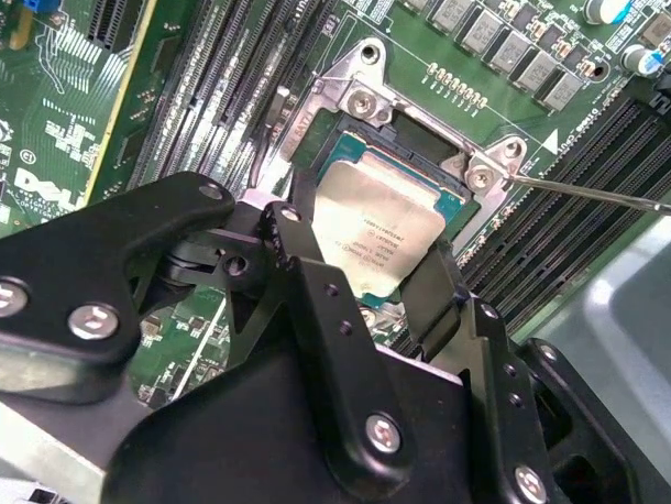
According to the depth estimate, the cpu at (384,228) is 14.5 centimetres from the camera.
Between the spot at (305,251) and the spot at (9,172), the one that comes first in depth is the spot at (305,251).
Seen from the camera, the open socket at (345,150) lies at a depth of 13.5 centimetres.
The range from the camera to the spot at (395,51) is 12.9 centimetres.
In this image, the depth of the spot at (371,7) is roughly 12.3 centimetres.
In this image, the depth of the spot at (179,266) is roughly 9.8 centimetres.
